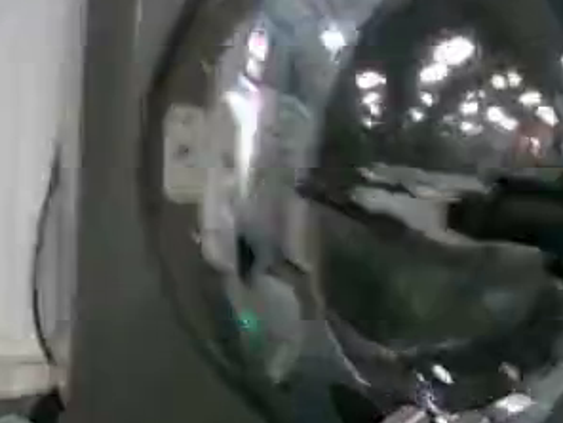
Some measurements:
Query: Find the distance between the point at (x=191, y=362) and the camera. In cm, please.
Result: 60.9
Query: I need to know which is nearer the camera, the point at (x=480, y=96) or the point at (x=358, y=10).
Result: point at (x=358, y=10)
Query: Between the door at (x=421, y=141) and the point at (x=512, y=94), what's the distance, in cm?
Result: 10.7
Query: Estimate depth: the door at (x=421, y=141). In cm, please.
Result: 67.0
